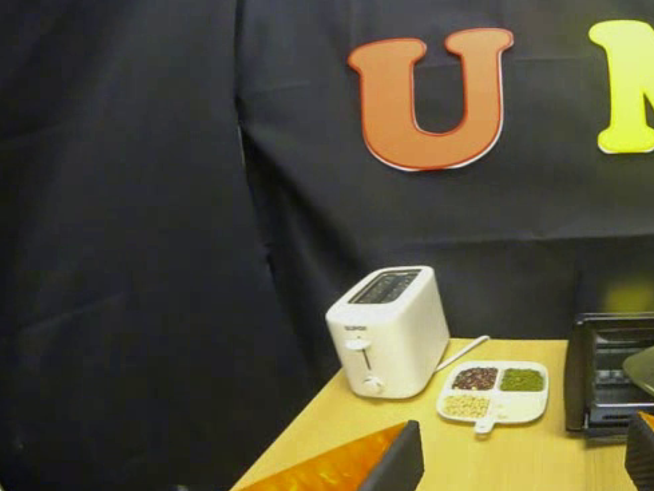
the spot at pixel (x=448, y=317) camera distance: 75.3 centimeters.
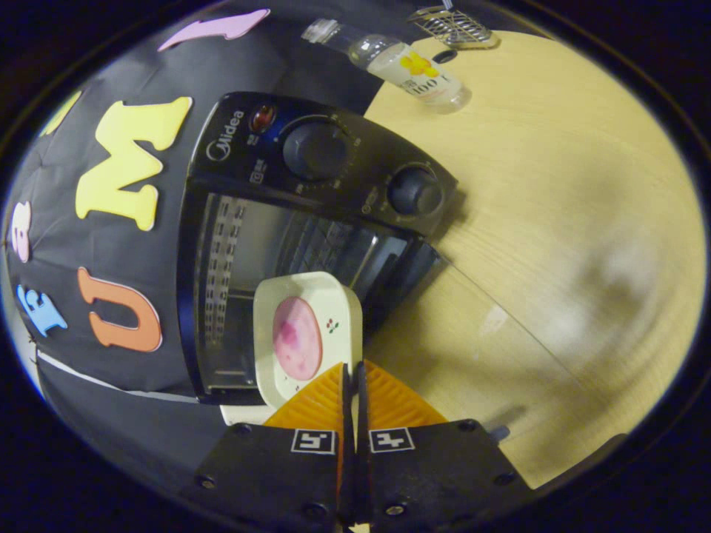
the spot at pixel (x=281, y=300) camera distance: 21.8 centimeters.
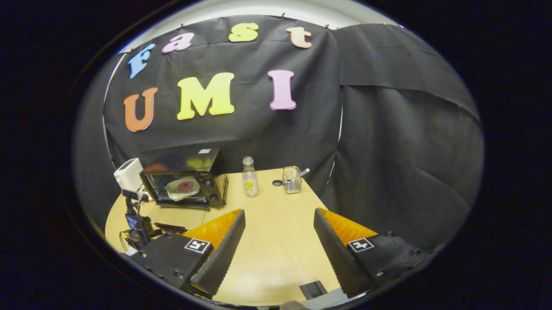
the spot at pixel (x=348, y=147) camera distance: 80.4 centimeters.
